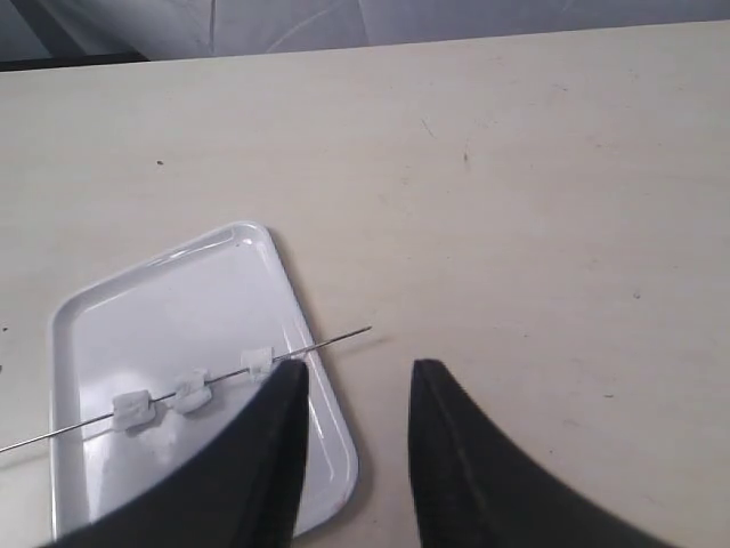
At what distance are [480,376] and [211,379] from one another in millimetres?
196

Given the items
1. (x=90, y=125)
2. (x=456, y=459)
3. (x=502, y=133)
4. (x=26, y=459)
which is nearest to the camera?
(x=456, y=459)

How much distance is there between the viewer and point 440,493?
0.087m

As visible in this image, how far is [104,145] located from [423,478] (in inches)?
24.75

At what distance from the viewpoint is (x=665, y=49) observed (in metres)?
0.527

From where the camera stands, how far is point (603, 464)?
32.9 centimetres

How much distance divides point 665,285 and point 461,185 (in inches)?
6.85

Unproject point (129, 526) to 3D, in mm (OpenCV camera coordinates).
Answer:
(-25, 30, 61)

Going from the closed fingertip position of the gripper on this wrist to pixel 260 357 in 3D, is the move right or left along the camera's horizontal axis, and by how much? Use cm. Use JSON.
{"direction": "left", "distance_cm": 7.6}

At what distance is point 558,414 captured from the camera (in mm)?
351

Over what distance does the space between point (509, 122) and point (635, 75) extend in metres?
0.122

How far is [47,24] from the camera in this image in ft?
3.797

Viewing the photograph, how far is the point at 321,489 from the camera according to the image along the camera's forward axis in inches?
13.87

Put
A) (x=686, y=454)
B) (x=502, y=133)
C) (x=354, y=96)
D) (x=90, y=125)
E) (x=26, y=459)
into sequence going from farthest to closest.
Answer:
1. (x=90, y=125)
2. (x=354, y=96)
3. (x=502, y=133)
4. (x=26, y=459)
5. (x=686, y=454)

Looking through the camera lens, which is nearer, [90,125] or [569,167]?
[569,167]

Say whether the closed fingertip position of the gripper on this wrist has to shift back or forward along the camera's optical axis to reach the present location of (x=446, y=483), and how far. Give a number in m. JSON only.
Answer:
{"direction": "back", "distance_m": 0.036}

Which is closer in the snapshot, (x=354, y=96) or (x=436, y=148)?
(x=436, y=148)

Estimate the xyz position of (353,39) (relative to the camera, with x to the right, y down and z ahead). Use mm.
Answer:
(-15, -296, 790)

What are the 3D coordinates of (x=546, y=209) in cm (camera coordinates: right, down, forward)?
(14.5, -3.3, 44.7)

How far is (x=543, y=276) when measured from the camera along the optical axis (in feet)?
1.350

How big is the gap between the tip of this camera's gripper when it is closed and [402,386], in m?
0.273

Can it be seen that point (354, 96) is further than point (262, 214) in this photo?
Yes

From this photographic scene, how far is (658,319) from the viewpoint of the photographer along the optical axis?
0.374 meters

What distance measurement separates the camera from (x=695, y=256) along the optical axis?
0.396 m

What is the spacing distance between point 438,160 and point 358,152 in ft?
0.260

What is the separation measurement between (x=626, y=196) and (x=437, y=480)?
1.328ft

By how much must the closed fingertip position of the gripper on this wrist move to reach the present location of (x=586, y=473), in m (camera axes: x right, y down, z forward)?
(0.130, 0.097, 0.208)
